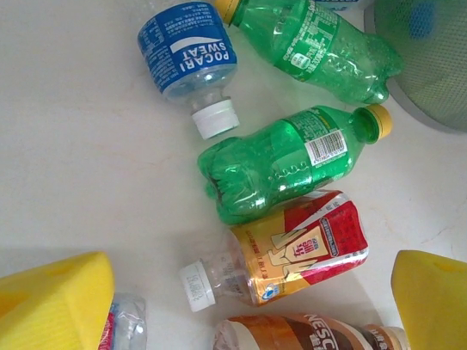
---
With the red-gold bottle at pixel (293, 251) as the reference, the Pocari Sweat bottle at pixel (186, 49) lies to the left in the picture.
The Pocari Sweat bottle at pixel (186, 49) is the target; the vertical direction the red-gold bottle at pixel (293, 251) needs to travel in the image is up.
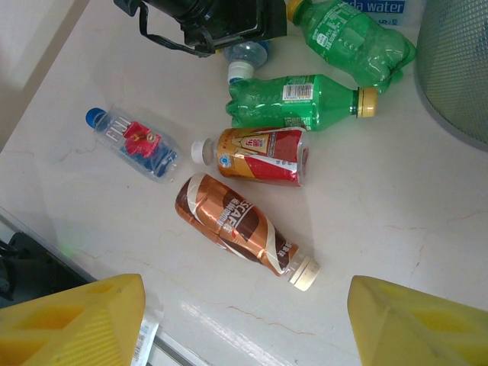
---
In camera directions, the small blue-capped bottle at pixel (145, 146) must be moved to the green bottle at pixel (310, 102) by 19.0 centimetres right, 3.7 centimetres up and 6.8 centimetres back.
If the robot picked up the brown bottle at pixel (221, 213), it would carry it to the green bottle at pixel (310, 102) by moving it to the right in the frame.
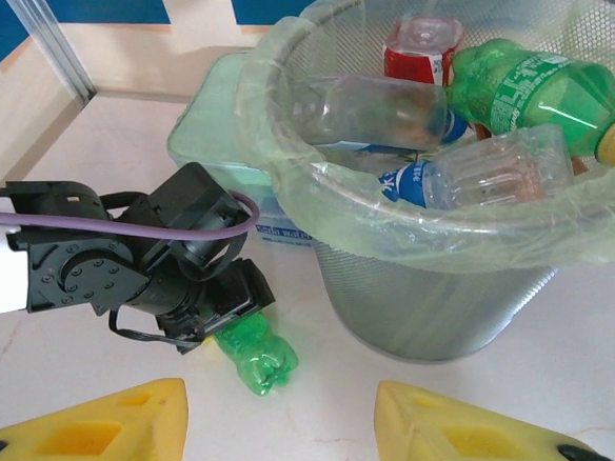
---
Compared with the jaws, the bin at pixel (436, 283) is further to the right in the image.
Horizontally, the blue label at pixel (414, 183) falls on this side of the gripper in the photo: right
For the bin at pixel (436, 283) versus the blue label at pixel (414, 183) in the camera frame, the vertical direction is down.
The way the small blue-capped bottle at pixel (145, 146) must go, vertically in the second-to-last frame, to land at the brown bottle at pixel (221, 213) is down.
